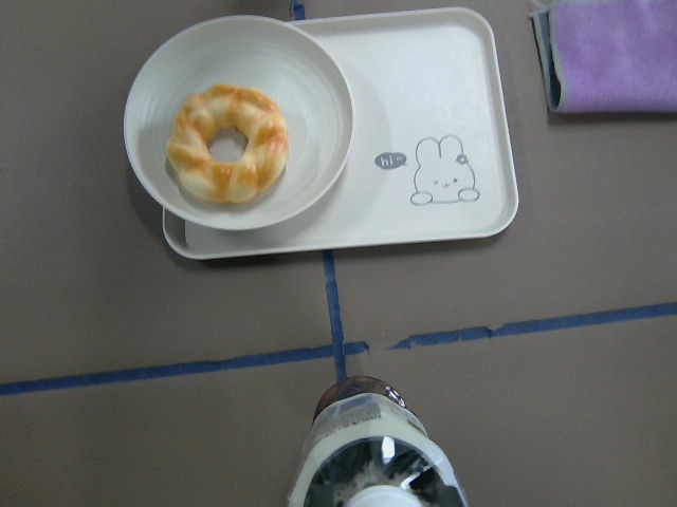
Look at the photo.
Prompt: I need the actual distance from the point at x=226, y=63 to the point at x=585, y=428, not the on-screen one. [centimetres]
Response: 44.8 cm.

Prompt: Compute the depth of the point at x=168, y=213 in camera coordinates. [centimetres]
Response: 44.1 cm.

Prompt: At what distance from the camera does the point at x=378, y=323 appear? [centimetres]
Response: 41.8 cm.

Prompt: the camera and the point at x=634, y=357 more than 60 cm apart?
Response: No.

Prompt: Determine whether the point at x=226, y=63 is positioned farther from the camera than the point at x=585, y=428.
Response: Yes.

